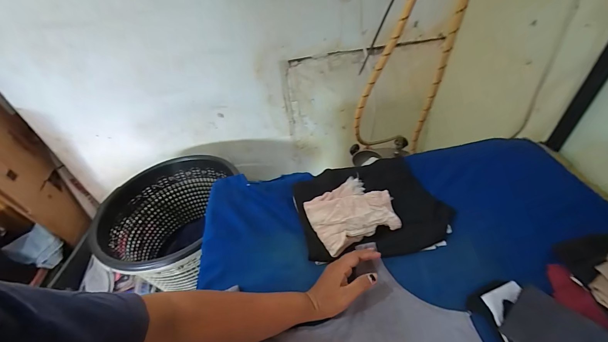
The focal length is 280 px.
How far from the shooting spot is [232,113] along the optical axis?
1.166 m

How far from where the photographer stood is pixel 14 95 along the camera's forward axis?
1.080 meters

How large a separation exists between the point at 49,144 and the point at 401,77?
1.499 meters

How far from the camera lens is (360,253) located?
460 mm

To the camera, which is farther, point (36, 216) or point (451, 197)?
point (36, 216)

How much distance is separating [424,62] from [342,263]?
3.169 feet

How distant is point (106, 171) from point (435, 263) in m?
1.377

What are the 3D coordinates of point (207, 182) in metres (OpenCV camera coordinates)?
(-0.404, 0.046, 1.178)

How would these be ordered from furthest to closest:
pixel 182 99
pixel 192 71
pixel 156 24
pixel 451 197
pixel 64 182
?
1. pixel 64 182
2. pixel 182 99
3. pixel 192 71
4. pixel 156 24
5. pixel 451 197

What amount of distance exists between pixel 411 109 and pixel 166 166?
1051 mm

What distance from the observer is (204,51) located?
3.133ft

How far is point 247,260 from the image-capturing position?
530mm

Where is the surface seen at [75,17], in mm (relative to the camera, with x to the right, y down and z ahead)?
(-779, -522, 960)

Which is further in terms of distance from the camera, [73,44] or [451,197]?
[73,44]

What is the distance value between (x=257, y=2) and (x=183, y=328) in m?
0.710

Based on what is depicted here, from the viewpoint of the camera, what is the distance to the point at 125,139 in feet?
4.034

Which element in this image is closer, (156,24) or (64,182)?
(156,24)

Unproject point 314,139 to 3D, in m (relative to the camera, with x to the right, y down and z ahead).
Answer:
(0.049, -0.146, 1.298)

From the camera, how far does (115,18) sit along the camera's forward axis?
956 millimetres

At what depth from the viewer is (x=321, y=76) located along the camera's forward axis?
1.097 metres

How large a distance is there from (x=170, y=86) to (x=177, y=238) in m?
0.626

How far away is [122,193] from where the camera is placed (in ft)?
3.526

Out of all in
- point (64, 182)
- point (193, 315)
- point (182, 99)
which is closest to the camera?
point (193, 315)
